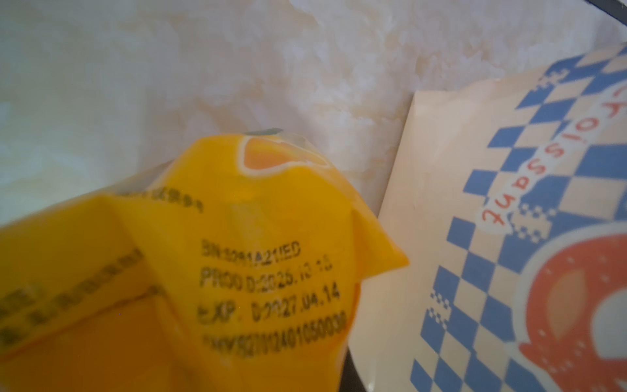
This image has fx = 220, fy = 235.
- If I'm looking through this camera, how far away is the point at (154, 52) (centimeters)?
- The depth is 13.2 centimeters.
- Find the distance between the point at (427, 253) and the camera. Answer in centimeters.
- I'd estimate 11.7 centimeters.
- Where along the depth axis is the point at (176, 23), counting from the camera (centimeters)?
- Its depth is about 13.3 centimeters.
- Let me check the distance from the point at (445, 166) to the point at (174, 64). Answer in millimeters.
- They're about 173 millimeters apart.
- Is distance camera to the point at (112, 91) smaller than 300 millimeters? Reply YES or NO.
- YES
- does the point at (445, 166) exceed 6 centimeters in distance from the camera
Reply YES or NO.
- YES
